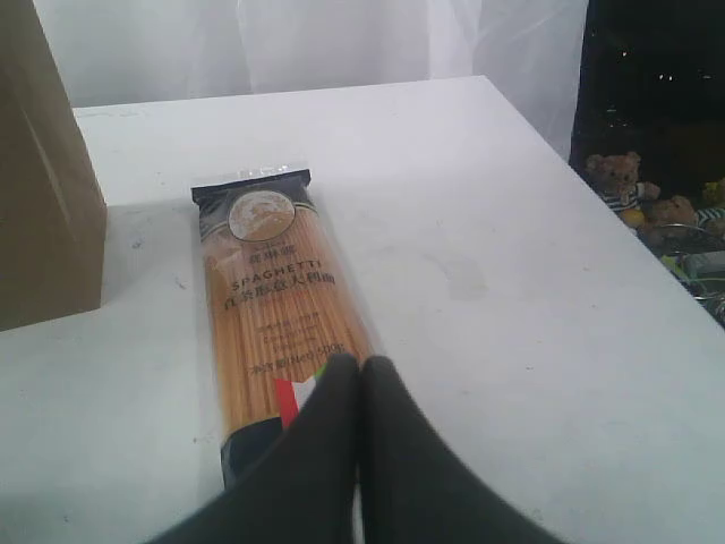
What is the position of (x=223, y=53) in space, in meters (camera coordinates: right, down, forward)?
(-0.184, -0.260, 0.749)

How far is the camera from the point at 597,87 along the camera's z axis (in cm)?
212.4

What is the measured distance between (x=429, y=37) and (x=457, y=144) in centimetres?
27.6

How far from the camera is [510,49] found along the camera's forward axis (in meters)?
0.794

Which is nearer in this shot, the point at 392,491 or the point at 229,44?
the point at 392,491

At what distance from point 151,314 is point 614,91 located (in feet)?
7.086

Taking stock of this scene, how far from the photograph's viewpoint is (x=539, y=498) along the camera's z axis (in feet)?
0.872

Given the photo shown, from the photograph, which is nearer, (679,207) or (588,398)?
(588,398)

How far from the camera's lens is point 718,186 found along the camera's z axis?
1.566 m

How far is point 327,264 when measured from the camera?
14.68 inches

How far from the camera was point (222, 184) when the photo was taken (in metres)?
0.468

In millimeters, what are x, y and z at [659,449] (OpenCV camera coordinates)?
(150, 101, 284)

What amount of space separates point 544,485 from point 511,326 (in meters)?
0.107

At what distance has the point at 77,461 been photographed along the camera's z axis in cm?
29.2

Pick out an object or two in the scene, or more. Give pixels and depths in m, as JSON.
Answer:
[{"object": "spaghetti packet", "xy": [272, 307], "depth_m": 0.336}]

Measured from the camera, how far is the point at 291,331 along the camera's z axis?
320 millimetres

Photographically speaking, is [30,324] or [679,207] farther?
[679,207]

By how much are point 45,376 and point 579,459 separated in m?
0.306
